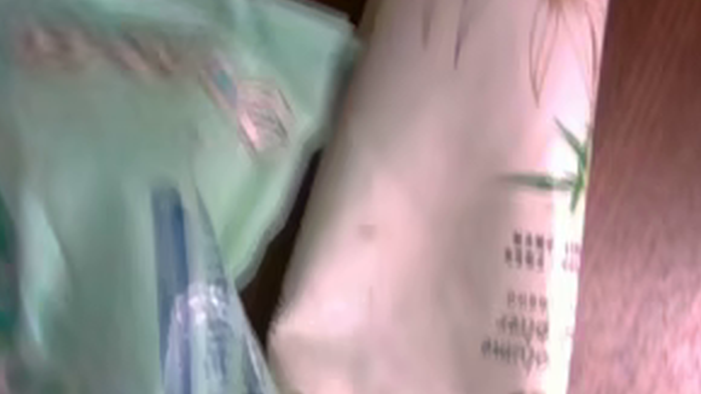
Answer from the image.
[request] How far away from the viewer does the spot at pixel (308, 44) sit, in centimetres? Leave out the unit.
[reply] 16.7
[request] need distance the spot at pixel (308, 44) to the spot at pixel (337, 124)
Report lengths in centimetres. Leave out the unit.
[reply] 1.8
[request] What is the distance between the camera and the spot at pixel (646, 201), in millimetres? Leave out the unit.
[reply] 227
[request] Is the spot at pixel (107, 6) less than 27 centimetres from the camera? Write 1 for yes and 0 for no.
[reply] 1
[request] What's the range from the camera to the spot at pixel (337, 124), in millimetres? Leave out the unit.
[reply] 174
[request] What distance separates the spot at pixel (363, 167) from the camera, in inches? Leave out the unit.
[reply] 6.7
